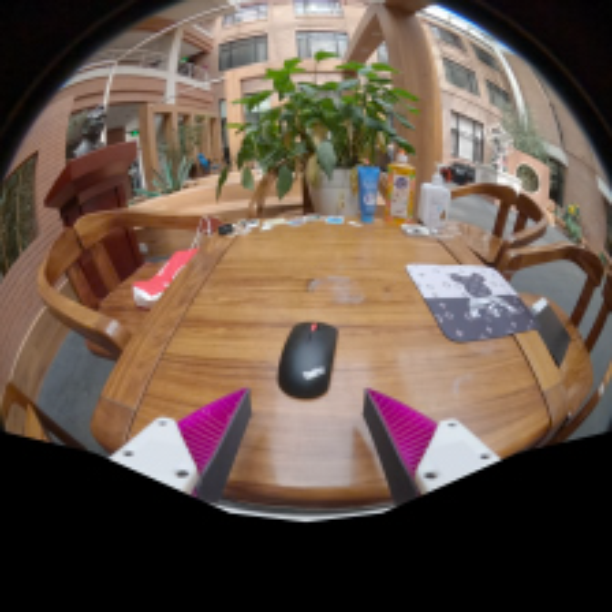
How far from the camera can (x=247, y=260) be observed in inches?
18.31

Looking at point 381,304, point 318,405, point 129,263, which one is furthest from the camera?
point 129,263

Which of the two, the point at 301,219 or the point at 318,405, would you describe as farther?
the point at 301,219

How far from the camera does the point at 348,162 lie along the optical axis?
34.93 inches

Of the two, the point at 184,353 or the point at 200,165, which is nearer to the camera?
the point at 184,353

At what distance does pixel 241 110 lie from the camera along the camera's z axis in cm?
337.5

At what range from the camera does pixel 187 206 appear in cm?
205.9

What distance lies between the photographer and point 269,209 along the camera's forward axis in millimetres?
1515

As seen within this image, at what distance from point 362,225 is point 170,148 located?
6.196m

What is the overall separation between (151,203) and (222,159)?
17.087 feet

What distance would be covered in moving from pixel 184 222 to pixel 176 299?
58.6 cm

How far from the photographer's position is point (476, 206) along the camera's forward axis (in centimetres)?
327.9

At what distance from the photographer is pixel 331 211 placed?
1.024 metres

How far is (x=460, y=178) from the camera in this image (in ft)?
15.830

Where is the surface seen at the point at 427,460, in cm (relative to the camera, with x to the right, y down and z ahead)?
(4.8, 6.2, 7.0)

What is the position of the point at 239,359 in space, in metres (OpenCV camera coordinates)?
(-0.080, 0.064, 0.271)

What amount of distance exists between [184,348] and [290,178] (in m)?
0.841

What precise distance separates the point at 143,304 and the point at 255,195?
66.7cm

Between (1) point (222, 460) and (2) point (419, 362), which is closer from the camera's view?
(1) point (222, 460)

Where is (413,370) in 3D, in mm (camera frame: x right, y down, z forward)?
(123, 74, 247)

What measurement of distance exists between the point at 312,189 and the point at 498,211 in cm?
119.8

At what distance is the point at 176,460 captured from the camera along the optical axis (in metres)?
0.068

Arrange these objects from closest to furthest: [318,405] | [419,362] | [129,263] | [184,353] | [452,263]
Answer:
[318,405]
[419,362]
[184,353]
[452,263]
[129,263]
